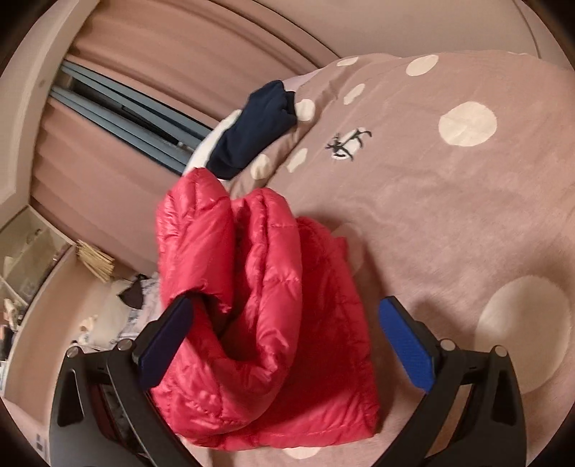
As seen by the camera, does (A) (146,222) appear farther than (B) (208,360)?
Yes

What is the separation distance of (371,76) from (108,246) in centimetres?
205.6

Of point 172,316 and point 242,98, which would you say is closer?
point 172,316

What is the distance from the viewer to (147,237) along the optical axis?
4.853ft

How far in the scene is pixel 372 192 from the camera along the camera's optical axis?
8.34 inches

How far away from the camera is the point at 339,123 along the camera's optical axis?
0.37 meters

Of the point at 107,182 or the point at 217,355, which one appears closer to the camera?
the point at 217,355

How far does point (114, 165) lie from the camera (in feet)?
3.75

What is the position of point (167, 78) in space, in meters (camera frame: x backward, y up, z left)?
(-0.935, 0.940, 0.732)

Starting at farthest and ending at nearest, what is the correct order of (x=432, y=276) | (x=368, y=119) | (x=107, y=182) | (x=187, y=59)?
(x=107, y=182)
(x=187, y=59)
(x=368, y=119)
(x=432, y=276)

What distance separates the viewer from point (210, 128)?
1.17 meters

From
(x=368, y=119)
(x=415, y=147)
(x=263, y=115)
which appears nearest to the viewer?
(x=415, y=147)

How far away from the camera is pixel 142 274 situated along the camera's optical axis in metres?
1.49

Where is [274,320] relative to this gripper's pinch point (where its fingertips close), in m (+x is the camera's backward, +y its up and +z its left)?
(0.021, -0.008, 0.008)

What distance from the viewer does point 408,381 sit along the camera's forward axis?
3.89 inches

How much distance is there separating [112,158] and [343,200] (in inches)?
64.23

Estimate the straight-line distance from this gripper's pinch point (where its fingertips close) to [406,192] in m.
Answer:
0.14

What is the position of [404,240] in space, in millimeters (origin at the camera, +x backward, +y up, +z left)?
(-154, -5, -91)

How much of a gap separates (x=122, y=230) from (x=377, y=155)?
6.014ft

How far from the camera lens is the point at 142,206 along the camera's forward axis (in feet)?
4.45

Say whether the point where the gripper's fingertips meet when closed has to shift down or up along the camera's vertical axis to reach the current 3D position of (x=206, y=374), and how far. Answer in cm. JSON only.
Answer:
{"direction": "down", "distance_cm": 3.1}

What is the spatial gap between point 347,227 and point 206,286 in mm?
157

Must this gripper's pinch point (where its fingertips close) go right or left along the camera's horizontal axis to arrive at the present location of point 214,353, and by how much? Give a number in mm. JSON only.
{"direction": "left", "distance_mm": 37}

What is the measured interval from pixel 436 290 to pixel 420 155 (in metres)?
0.13

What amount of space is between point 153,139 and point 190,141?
0.26m

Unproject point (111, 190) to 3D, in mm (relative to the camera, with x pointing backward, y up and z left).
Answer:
(-1224, 322, 1311)

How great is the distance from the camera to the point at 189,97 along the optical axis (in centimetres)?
103.8
